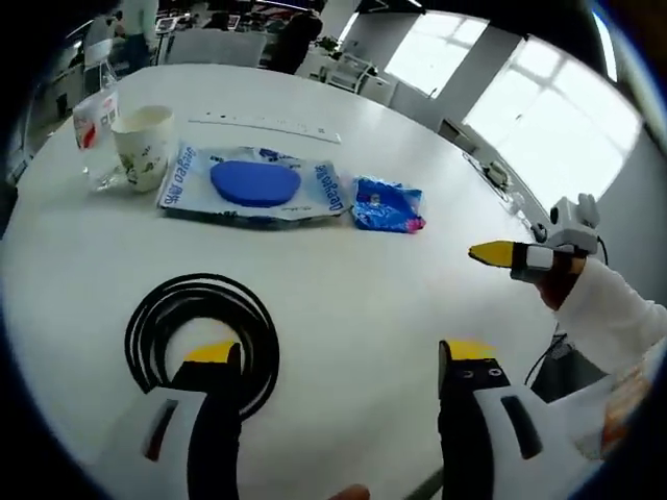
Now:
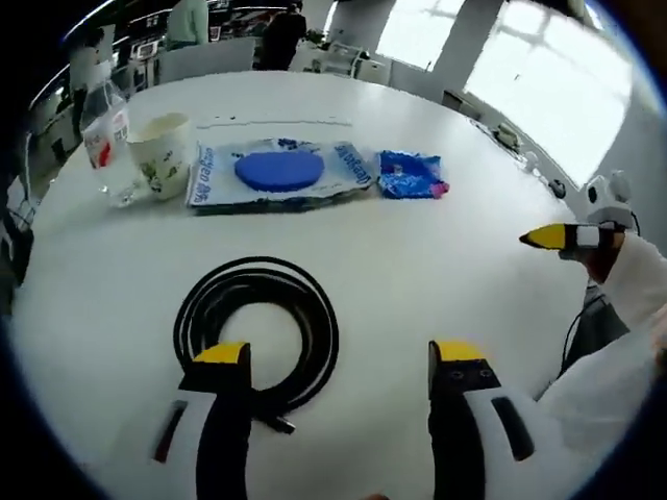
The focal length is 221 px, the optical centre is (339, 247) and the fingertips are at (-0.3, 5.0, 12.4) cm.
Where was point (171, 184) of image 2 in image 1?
[147, 179]
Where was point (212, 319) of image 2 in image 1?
[162, 327]
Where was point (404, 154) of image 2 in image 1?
[384, 184]
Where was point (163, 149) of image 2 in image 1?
[142, 143]
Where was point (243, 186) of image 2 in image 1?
[215, 195]
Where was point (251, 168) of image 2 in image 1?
[226, 177]
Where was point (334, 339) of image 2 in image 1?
[276, 361]
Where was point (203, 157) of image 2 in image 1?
[182, 157]
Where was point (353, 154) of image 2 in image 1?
[331, 177]
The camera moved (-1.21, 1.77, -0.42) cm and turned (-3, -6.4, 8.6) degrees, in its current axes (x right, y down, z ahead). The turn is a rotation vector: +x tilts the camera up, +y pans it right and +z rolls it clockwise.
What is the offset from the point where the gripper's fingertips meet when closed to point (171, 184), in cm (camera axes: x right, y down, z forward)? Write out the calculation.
Same point in image 1: (147, 179)
Lens distortion: too large to triangulate
Estimated depth ~ 17.5 cm
Right of the camera ~ -17.7 cm
Down from the camera ~ -6.6 cm
From the fingertips = (right, down, depth) - fingertips = (-17.7, -6.6, 17.5) - (-0.3, 5.0, 12.4) = (-17.4, -11.6, 5.1) cm
Would closing now pinch that exact spot? no
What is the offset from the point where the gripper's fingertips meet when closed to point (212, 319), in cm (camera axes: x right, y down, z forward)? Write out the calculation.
Same point in image 1: (162, 327)
Lens distortion: too large to triangulate
Estimated depth ~ 13.3 cm
Right of the camera ~ -9.1 cm
Down from the camera ~ 5.1 cm
From the fingertips = (right, down, depth) - fingertips = (-9.1, 5.1, 13.3) - (-0.3, 5.0, 12.4) = (-8.8, 0.1, 0.9) cm
Would closing now pinch that exact spot? no
